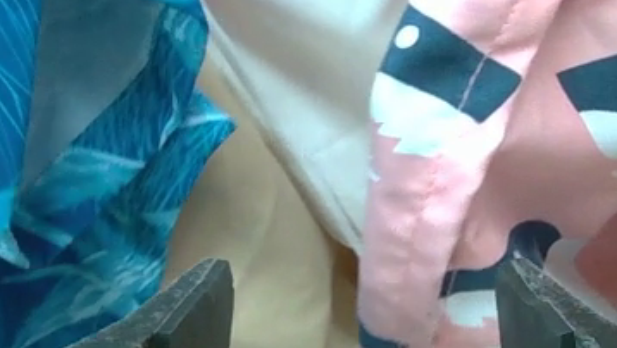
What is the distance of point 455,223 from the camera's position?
0.15 m

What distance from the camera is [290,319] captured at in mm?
365

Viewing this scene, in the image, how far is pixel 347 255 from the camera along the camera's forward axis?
0.39 m

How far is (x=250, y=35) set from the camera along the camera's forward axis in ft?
0.95

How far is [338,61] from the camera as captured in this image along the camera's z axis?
30.6 centimetres

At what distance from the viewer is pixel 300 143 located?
1.070ft

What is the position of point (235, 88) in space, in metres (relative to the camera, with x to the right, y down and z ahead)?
(-0.028, -0.033, 0.300)

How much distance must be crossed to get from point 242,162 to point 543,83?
0.17 meters

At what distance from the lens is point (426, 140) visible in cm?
14.3

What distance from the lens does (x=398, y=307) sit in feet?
0.55

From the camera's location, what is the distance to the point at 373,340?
7.14 inches

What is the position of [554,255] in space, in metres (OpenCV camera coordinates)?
(0.064, 0.021, 0.188)

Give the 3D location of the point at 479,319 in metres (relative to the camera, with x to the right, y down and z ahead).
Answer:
(0.040, 0.034, 0.170)
